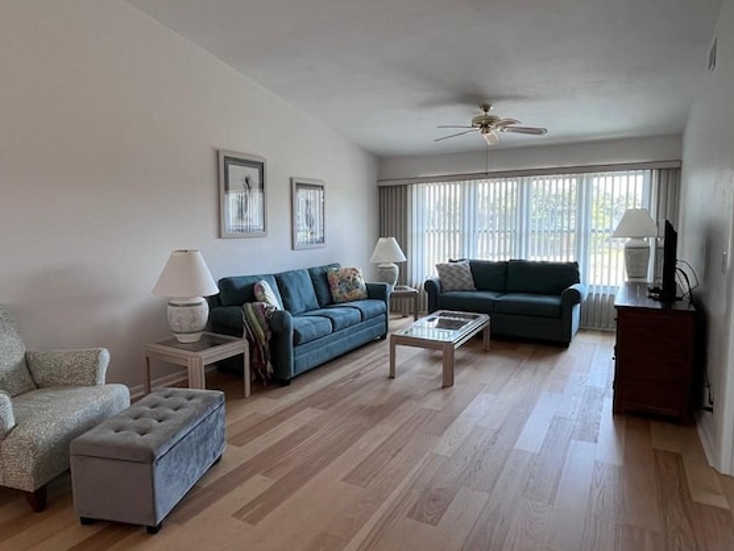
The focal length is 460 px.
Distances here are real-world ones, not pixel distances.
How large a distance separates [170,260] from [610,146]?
5396 mm

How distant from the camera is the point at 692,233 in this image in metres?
4.23

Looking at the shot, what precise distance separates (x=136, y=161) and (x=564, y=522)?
3711mm

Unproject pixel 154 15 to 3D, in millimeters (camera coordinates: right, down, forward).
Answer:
(-1675, -2053, 3496)

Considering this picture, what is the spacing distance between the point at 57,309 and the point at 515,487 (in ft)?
10.3

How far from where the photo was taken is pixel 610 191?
5.90 m

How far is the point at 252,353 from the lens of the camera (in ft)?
12.7

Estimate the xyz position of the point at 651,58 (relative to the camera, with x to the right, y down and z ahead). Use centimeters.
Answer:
(226, -173, 368)

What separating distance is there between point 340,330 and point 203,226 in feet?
5.44

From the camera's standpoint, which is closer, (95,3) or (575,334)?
(95,3)

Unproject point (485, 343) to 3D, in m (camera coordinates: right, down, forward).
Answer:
(1.29, 0.74, 5.04)

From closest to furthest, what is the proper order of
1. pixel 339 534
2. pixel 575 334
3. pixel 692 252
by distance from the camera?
pixel 339 534 < pixel 692 252 < pixel 575 334

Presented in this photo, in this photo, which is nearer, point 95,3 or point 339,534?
point 339,534

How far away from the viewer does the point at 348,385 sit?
3929 mm

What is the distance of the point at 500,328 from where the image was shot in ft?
17.7

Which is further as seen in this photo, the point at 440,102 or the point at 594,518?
the point at 440,102

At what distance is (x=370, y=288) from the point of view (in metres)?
5.56

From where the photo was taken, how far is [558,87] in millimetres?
4291

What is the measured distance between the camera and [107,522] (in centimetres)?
210

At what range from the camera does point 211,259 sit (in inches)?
170

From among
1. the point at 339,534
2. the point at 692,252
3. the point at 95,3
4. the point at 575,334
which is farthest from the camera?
the point at 575,334

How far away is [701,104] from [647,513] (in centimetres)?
341

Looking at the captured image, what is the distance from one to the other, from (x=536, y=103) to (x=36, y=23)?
4297 millimetres
